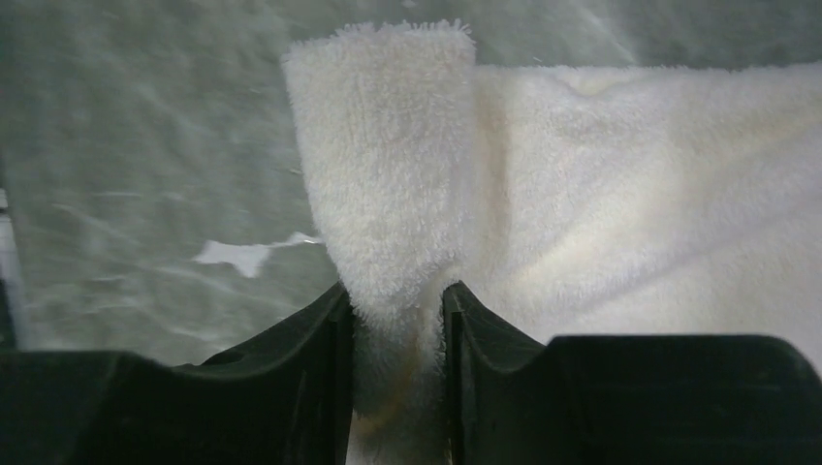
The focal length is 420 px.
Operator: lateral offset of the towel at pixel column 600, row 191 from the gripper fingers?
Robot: I need to move sideways to line up with the towel at pixel column 600, row 191, and the move is 71 millimetres right.
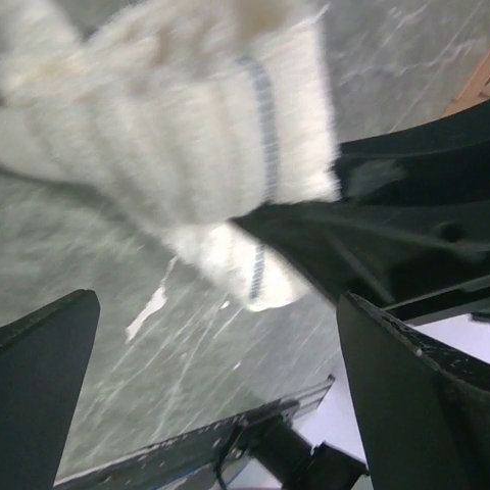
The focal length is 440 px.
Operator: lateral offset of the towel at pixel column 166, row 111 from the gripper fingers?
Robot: I need to move sideways to line up with the towel at pixel column 166, row 111, and the move is 13 millimetres left.
